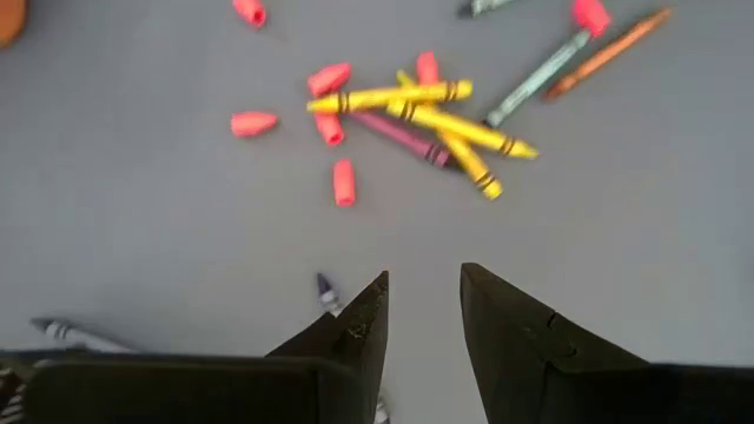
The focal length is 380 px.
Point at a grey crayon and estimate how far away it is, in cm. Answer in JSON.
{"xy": [567, 52], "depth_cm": 22.2}
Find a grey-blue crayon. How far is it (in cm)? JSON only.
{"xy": [328, 295], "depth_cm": 22.1}
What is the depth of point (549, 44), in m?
0.230
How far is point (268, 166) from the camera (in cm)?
22.5
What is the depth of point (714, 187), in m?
0.227
